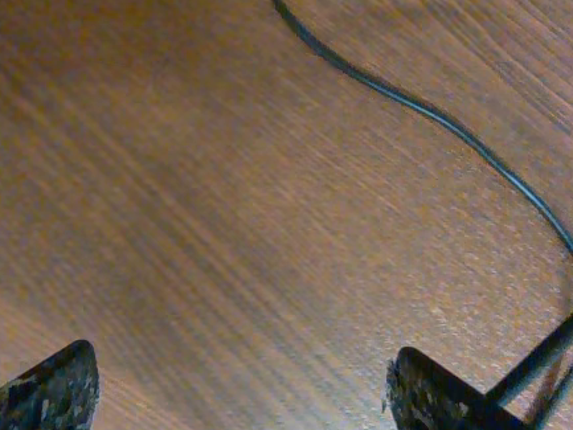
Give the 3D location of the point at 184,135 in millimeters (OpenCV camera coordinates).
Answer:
(-38, -29, 157)

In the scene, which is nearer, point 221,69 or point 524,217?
point 221,69

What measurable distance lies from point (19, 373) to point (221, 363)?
0.074m

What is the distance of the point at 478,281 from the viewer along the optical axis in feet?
0.580

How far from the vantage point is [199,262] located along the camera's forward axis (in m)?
0.158

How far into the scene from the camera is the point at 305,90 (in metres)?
0.164

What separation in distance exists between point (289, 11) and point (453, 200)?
0.318ft

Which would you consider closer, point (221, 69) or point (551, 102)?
point (221, 69)

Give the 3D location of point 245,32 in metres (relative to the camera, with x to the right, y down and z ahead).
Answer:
(-0.016, -0.069, 0.160)

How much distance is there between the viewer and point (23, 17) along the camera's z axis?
0.483 feet

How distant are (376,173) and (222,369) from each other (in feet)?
0.311

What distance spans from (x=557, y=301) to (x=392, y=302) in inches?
2.76

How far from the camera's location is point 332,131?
16.6 centimetres

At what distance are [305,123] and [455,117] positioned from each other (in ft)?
0.198

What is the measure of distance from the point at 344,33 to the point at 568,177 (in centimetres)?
10.8

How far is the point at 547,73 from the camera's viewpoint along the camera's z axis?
0.593ft

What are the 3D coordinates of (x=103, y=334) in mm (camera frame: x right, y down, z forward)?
(-67, 44, 153)

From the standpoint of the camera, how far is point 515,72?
178mm

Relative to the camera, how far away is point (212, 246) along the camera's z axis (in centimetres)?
15.9

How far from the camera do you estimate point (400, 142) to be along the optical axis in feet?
0.559
